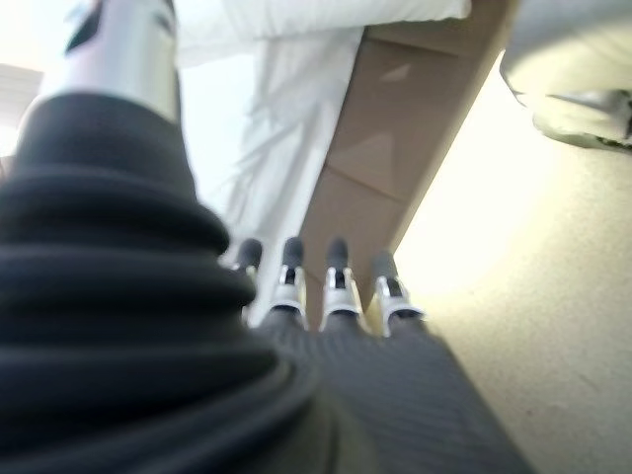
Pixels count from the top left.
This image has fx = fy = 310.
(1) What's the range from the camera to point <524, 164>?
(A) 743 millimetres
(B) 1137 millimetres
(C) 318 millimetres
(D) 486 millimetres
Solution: D
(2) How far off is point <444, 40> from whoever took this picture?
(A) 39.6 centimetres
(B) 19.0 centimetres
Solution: A
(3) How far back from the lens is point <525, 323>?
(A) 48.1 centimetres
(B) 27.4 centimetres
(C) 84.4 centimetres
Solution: A
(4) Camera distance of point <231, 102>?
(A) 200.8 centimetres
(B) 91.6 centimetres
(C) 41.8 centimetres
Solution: C
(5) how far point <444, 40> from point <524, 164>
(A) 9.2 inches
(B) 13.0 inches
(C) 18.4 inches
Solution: A
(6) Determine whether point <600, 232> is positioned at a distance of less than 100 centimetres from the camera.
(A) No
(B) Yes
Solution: B
